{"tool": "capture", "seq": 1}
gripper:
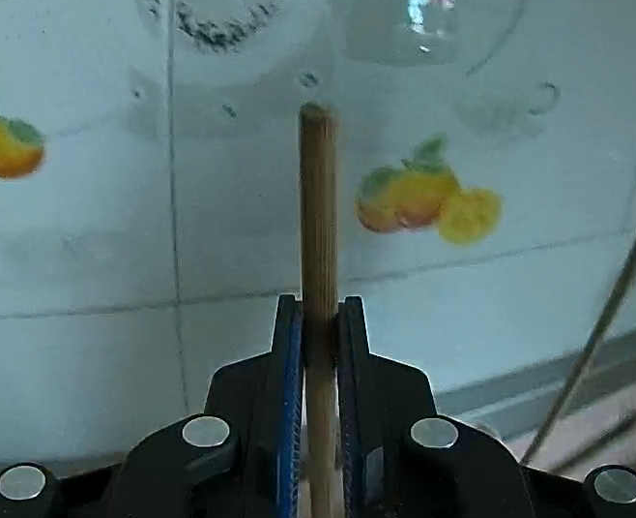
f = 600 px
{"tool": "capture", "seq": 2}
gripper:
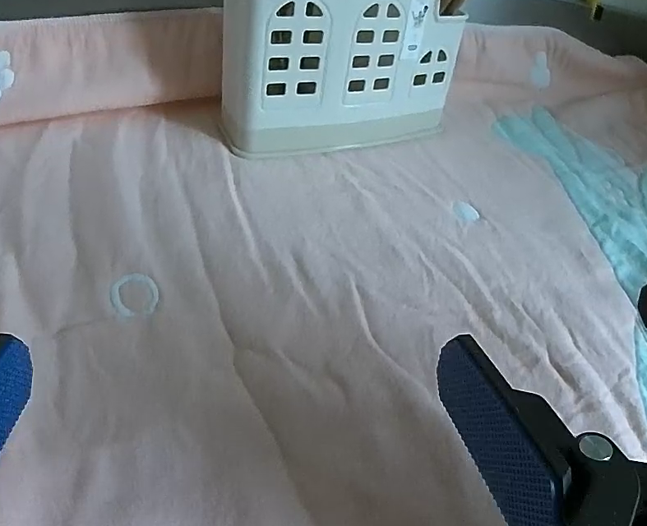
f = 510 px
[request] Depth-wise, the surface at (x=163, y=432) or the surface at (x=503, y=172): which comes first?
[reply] The surface at (x=163, y=432)
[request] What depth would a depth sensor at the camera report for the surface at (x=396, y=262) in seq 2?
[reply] 30.3 centimetres
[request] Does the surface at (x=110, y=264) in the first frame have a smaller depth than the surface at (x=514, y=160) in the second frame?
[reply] Yep
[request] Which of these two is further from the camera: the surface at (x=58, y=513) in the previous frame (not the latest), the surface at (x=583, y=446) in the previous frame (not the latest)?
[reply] The surface at (x=583, y=446) in the previous frame (not the latest)
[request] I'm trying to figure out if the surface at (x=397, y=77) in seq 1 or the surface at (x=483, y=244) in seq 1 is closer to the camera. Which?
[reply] The surface at (x=397, y=77) in seq 1
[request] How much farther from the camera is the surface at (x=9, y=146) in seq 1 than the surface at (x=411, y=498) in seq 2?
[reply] 5.0 centimetres
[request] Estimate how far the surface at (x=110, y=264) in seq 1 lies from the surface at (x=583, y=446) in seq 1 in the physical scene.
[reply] 41.7 centimetres
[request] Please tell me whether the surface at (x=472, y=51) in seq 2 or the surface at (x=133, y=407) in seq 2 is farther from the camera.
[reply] The surface at (x=472, y=51) in seq 2
